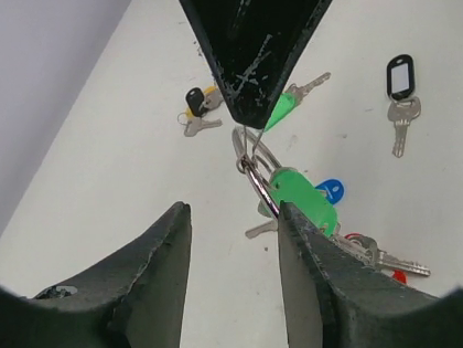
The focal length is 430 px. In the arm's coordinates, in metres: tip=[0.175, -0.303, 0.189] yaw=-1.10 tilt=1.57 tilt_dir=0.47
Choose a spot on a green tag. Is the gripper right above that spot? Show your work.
Green tag: at (291, 187)
Going straight down, the gripper lands at: (395, 342)
Offset right in the image ≈ 0.008 m (measured in the arm's xy plane; from this camera angle, the point appears left of the landing spot)
Offset up in the image ≈ 0.023 m
Image right, in the arm's axes = (cos(yaw), sin(yaw)) = (cos(-1.10), sin(-1.10)) = (0.454, -0.891)
Image up, in the arm's axes = (-sin(yaw), cos(yaw)) = (0.891, 0.454)
Move = offset right * image right + offset up * image up = 0.008 * (0.454, -0.891) + 0.023 * (0.891, 0.454) = (0.024, 0.003) m
Target = tip + move = (0.175, -0.303) + (0.024, 0.003) = (0.199, -0.300) m
Distance to move = sqrt(0.024^2 + 0.003^2) = 0.024 m
Lined up (within 0.02 m)? 0.024 >= 0.02, so no
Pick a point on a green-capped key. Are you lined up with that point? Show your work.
Green-capped key: at (291, 98)
Going straight down, the gripper lands at: (395, 342)
Offset right in the image ≈ -0.046 m
Offset up in the image ≈ 0.229 m
Image right, in the arm's axes = (cos(yaw), sin(yaw)) = (cos(-1.10), sin(-1.10)) = (0.454, -0.891)
Image up, in the arm's axes = (-sin(yaw), cos(yaw)) = (0.891, 0.454)
Move = offset right * image right + offset up * image up = -0.046 * (0.454, -0.891) + 0.229 * (0.891, 0.454) = (0.183, 0.145) m
Target = tip + move = (0.175, -0.303) + (0.183, 0.145) = (0.358, -0.158) m
Distance to move = sqrt(0.183^2 + 0.145^2) = 0.233 m
Lined up (within 0.02 m)? 0.233 >= 0.02, so no
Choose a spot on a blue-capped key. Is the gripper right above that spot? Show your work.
Blue-capped key: at (332, 187)
Going straight down, the gripper lands at: (395, 342)
Offset right in the image ≈ -0.022 m
Offset up in the image ≈ 0.119 m
Image right, in the arm's axes = (cos(yaw), sin(yaw)) = (cos(-1.10), sin(-1.10)) = (0.454, -0.891)
Image up, in the arm's axes = (-sin(yaw), cos(yaw)) = (0.891, 0.454)
Move = offset right * image right + offset up * image up = -0.022 * (0.454, -0.891) + 0.119 * (0.891, 0.454) = (0.096, 0.074) m
Target = tip + move = (0.175, -0.303) + (0.096, 0.074) = (0.271, -0.229) m
Distance to move = sqrt(0.096^2 + 0.074^2) = 0.121 m
Lined up (within 0.02 m)? 0.121 >= 0.02, so no
